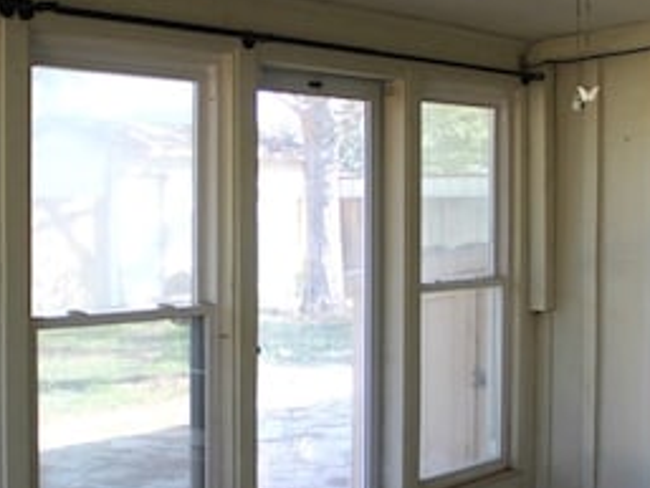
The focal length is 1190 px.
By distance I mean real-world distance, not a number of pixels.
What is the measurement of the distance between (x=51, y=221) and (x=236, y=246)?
0.80 metres

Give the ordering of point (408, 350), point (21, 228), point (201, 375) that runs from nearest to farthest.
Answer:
1. point (21, 228)
2. point (201, 375)
3. point (408, 350)

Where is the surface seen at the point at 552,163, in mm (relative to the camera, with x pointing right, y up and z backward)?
(1175, 419, -6219)

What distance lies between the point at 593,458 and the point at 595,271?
3.13 feet

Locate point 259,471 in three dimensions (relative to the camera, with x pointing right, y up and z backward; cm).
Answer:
(-27, -94, -488)

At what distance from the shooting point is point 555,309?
6247 mm

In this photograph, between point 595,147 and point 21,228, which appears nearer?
point 21,228

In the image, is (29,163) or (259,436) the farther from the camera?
(259,436)

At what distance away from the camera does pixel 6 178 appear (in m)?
3.78

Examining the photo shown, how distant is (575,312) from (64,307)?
3.04 metres

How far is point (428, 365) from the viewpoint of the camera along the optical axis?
5.70 metres

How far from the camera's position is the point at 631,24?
5844 millimetres

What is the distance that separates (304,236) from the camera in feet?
16.8

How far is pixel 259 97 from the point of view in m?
4.82

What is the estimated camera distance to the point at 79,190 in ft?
13.5

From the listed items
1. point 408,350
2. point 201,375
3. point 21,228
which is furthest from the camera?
point 408,350

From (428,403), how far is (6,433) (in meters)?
2.45

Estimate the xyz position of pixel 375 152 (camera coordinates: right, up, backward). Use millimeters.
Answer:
(227, 412, -5407)

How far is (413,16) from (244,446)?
2092 mm

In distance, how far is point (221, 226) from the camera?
454 cm

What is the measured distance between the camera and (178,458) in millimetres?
4471

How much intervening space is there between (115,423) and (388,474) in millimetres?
1635

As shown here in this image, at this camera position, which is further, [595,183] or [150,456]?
[595,183]
